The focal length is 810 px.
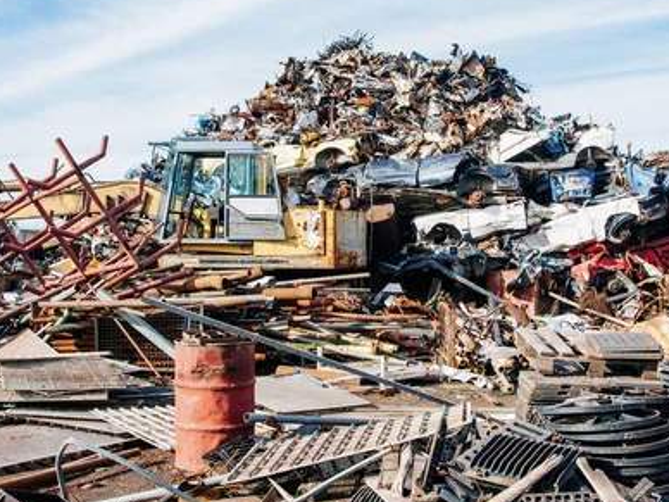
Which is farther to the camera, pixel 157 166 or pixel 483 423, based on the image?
pixel 157 166

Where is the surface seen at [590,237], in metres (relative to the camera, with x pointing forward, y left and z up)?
(14.81, -4.80, 0.26)

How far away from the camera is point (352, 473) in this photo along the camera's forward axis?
5324 mm

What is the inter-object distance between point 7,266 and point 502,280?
9331 millimetres

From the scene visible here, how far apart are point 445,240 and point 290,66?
36.3ft

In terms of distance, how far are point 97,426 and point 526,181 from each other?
11.5m

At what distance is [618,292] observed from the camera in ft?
49.1

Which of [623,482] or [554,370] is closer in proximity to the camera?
[623,482]

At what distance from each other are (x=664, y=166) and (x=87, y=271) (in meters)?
12.4

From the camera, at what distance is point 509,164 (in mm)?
16287

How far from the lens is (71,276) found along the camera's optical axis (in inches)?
388

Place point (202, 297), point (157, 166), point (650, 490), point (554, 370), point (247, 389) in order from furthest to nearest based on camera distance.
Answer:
point (157, 166), point (202, 297), point (554, 370), point (247, 389), point (650, 490)

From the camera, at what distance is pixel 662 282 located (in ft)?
47.6

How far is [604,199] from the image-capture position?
15.6 m

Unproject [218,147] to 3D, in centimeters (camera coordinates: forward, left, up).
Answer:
(1220, 172, 154)

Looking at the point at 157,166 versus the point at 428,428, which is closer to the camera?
the point at 428,428

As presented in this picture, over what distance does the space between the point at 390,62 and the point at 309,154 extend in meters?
7.93

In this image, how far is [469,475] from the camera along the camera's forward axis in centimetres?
464

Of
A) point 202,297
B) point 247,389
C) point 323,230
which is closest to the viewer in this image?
point 247,389

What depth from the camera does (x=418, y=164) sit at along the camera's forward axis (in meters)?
15.7

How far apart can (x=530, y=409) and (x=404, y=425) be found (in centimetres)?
99

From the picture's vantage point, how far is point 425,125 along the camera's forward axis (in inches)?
774

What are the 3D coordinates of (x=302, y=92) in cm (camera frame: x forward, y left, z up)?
(2287, 88, 446)
